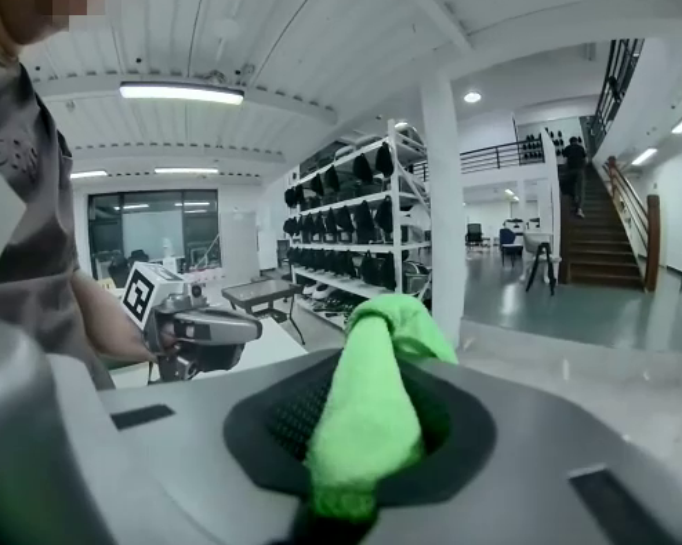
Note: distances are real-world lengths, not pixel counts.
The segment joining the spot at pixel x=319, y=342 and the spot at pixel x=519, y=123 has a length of 8.47 m.
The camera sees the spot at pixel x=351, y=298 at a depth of 2.52 m.
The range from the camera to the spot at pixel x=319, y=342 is 2.22 m.
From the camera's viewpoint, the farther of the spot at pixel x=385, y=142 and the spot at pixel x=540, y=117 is the spot at pixel x=540, y=117.
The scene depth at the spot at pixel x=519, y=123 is 4.30 m.
